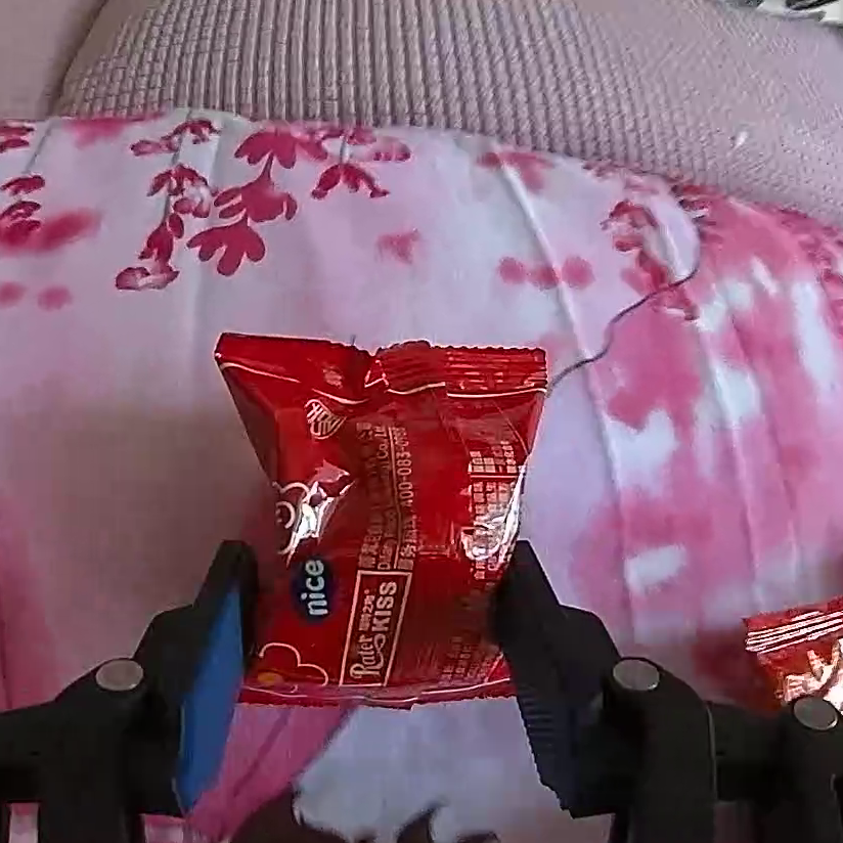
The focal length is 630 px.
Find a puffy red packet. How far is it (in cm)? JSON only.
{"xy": [394, 471], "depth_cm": 10.9}
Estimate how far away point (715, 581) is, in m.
0.154
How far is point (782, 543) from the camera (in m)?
0.159
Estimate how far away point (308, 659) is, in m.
0.106
